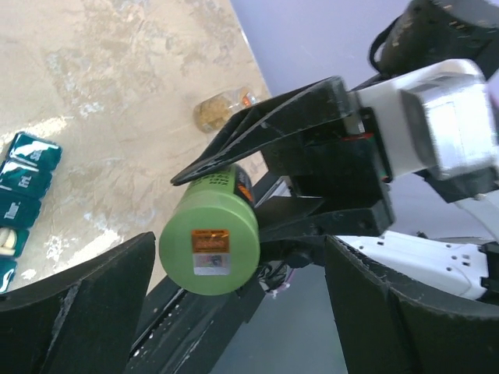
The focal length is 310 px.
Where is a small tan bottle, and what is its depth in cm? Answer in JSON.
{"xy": [221, 112], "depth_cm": 45.0}
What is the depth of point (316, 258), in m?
0.446
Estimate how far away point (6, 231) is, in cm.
26.9
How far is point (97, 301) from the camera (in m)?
0.092
